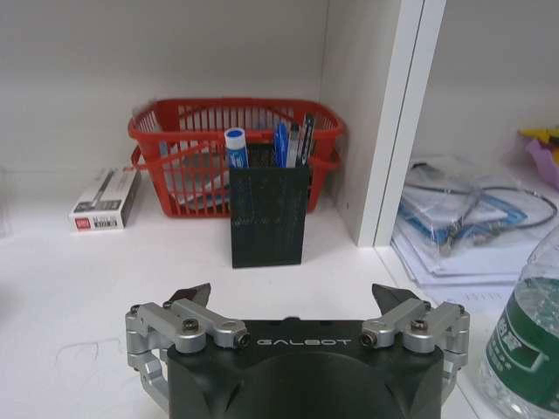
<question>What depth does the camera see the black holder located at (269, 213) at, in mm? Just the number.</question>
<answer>322</answer>
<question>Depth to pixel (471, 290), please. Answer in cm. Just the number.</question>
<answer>32.9</answer>
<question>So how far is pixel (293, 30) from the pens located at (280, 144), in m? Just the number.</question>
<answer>0.248</answer>
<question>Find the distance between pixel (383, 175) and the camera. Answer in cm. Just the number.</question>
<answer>34.5</answer>
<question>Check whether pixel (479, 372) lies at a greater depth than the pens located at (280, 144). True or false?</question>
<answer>False.</answer>
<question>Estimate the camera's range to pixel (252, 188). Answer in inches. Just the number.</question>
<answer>12.1</answer>
